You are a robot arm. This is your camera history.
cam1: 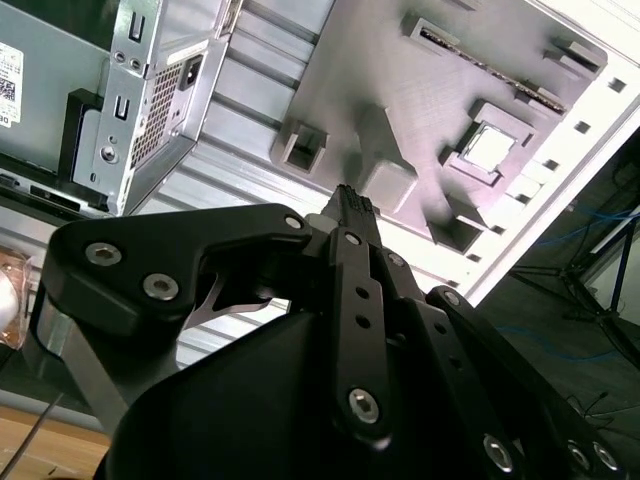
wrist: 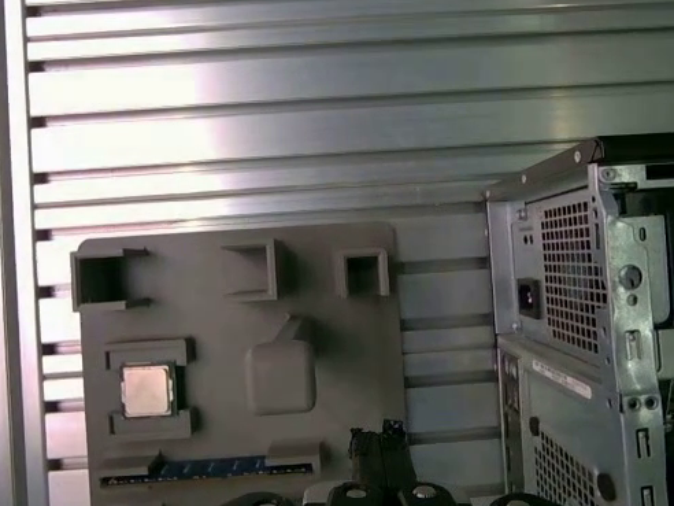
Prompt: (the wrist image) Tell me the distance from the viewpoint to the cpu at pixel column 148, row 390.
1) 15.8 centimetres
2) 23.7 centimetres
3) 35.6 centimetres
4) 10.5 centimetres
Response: 3)

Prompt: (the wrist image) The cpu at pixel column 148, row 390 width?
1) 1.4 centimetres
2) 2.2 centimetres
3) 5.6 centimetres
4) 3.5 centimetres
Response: 4)

